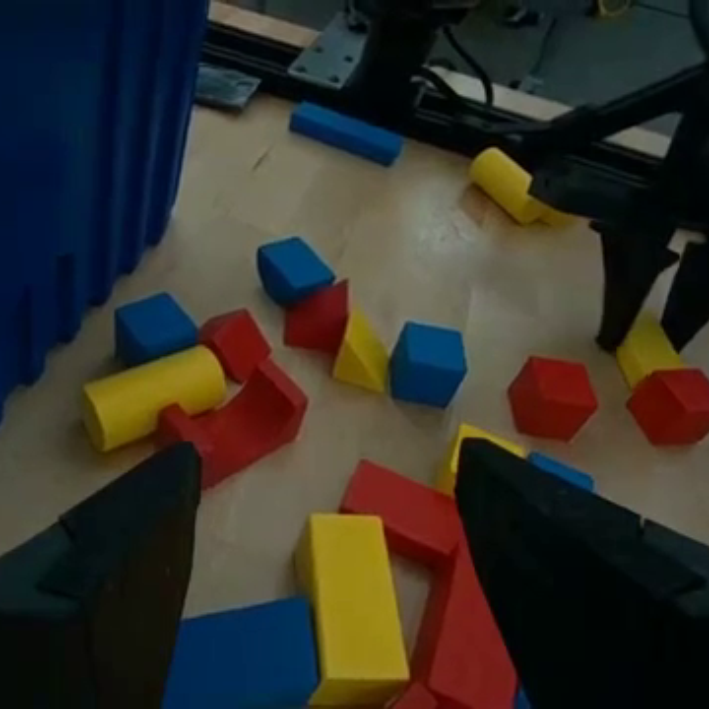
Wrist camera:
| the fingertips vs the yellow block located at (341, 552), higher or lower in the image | higher |
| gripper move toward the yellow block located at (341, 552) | right: 1.5 centimeters, then down: 9.4 centimeters, then forward: 10.3 centimeters |
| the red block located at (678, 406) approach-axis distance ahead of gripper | 20.5 centimeters |
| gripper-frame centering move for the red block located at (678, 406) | right: 19.9 centimeters, then down: 8.0 centimeters |
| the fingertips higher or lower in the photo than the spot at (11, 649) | higher |
